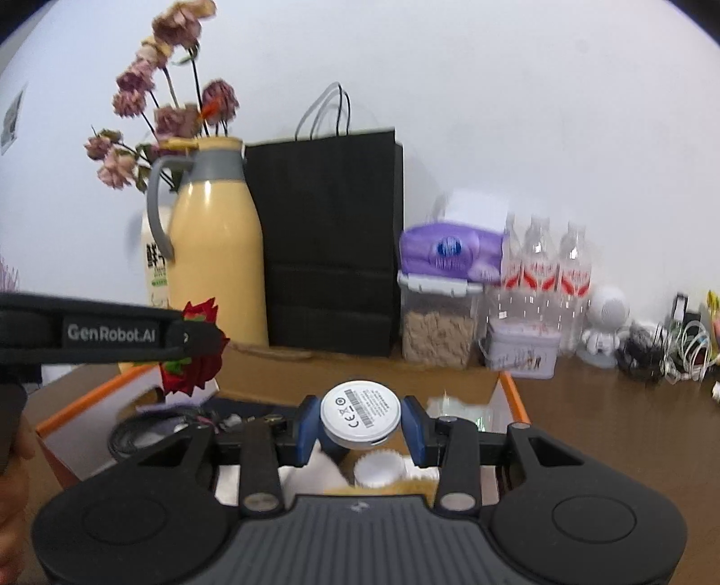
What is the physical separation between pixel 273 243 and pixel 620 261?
0.600 meters

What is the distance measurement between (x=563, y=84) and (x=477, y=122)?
0.195 metres

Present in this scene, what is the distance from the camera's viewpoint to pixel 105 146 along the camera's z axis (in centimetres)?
43.8

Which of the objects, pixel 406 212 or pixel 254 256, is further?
pixel 406 212

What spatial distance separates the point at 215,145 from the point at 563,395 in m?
0.549

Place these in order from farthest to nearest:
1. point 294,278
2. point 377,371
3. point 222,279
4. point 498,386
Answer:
1. point 294,278
2. point 222,279
3. point 377,371
4. point 498,386

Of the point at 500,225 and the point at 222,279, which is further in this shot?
the point at 500,225

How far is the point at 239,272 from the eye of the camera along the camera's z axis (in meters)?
0.394

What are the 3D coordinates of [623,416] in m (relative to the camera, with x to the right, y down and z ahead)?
(0.328, 0.114, 0.311)

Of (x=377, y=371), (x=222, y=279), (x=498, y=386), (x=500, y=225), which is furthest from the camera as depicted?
(x=500, y=225)

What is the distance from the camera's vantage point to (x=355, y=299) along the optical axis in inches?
18.87

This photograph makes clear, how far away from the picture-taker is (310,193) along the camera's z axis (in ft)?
1.507

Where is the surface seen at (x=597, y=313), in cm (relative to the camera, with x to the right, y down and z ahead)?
(38.7, -1.8, 44.8)

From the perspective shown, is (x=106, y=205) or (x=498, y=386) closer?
(x=498, y=386)

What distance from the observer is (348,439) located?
126 mm

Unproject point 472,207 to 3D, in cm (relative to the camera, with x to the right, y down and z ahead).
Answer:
(16.0, -16.8, 44.3)

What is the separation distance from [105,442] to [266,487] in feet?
0.818

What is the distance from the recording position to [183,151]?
404mm

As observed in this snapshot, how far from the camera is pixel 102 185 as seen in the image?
0.679m

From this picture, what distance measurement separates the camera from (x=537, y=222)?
1.521ft

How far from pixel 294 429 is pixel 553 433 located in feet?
1.026

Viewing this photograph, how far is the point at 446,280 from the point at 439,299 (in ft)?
0.092

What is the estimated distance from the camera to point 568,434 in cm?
29.4
